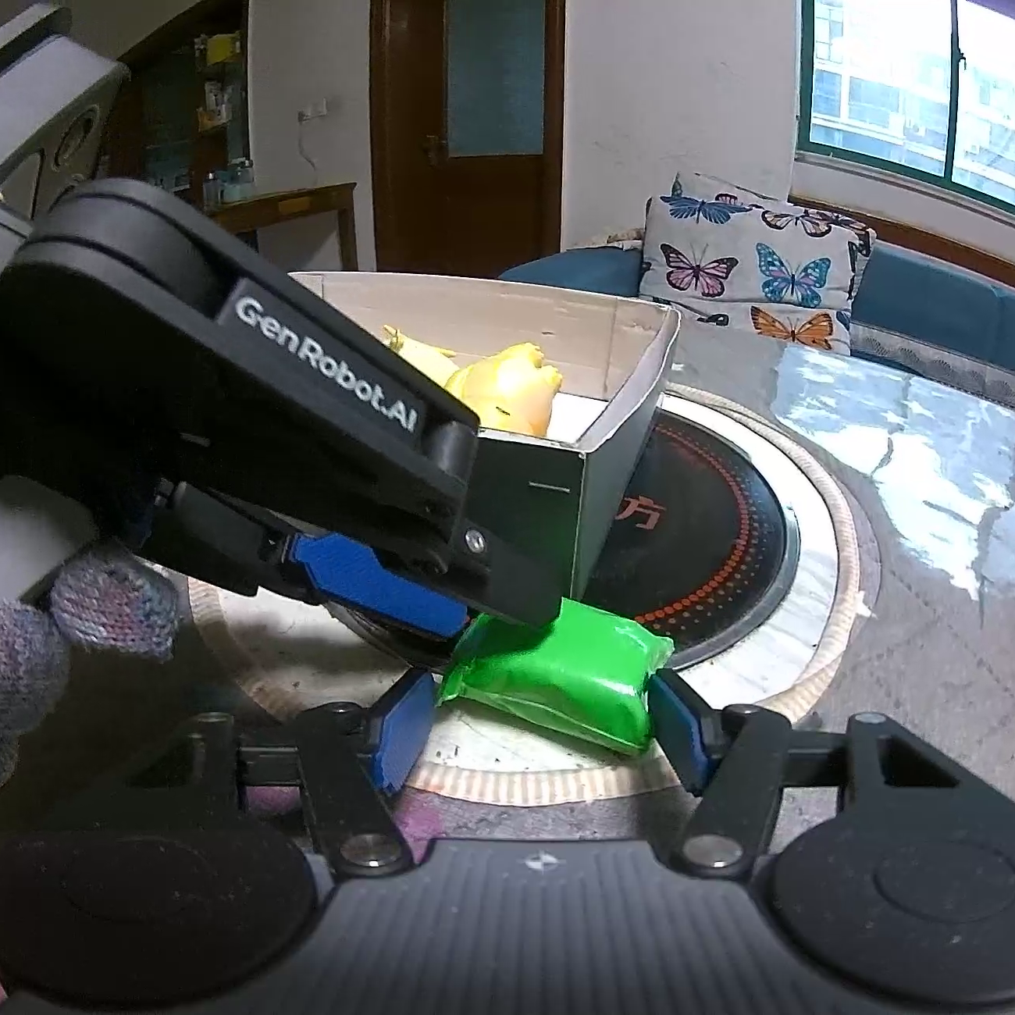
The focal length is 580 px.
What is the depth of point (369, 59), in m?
1.690
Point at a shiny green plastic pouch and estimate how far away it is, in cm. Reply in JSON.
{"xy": [578, 674], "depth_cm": 13.5}
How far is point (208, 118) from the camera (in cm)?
218.8
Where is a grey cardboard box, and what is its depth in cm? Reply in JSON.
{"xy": [551, 495], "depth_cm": 17.1}
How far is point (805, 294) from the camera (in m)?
1.290
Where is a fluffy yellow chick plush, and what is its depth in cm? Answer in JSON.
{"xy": [508, 389], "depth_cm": 24.3}
